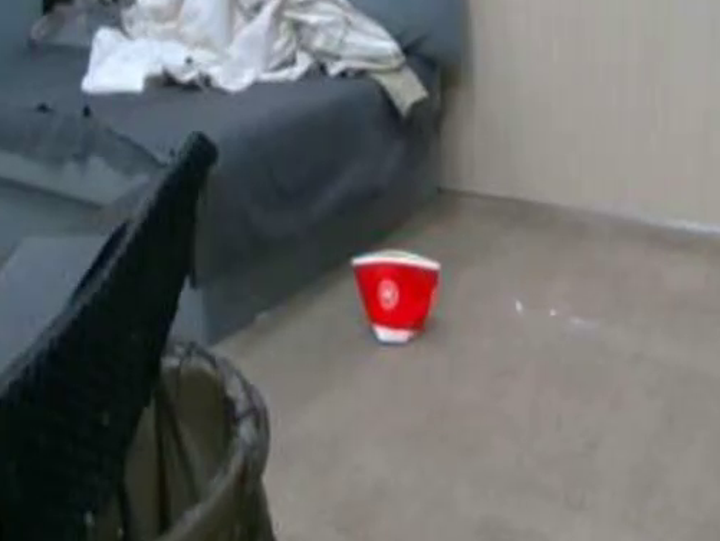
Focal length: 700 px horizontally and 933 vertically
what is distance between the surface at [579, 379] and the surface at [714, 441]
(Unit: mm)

215 mm

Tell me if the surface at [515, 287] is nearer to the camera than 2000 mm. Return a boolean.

true

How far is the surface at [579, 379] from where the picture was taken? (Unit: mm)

1050 mm

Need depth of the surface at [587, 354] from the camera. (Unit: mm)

1100 mm

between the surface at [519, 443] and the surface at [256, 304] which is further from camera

the surface at [256, 304]

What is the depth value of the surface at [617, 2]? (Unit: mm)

1414 mm

